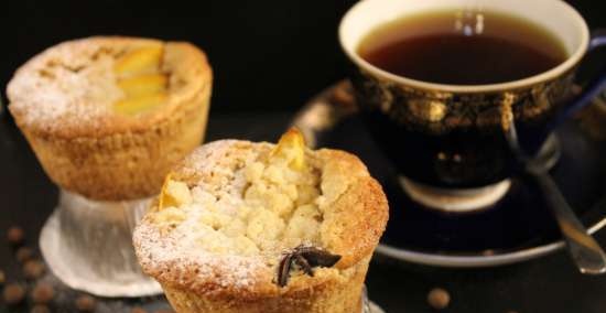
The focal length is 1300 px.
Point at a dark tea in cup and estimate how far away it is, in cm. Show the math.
Position in the image: (462, 47)
Opposite edges: (358, 47), (565, 50)
Apparent size = √((565 − 358)² + (50 − 47)²) = 207 px
Actual size ≈ 7.9 cm
Depth = focal length × actual size ÷ apparent size = 1300 × 7.9 ÷ 207 = 49.6 cm
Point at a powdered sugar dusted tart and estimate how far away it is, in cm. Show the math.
Position in the image: (112, 112)
Opposite edges: (18, 123), (207, 99)
Apparent size = √((207 − 18)² + (123 − 99)²) = 191 px
Actual size ≈ 6.9 cm
Depth = focal length × actual size ÷ apparent size = 1300 × 6.9 ÷ 191 = 47.0 cm
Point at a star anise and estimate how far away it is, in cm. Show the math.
Position in the image: (304, 261)
Opposite edges: (278, 270), (339, 256)
Apparent size = √((339 − 278)² + (270 − 256)²) = 63 px
Actual size ≈ 1.9 cm
Depth = focal length × actual size ÷ apparent size = 1300 × 1.9 ÷ 63 = 39.2 cm
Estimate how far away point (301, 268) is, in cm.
38.7
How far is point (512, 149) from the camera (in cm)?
47.8
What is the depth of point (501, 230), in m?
0.47
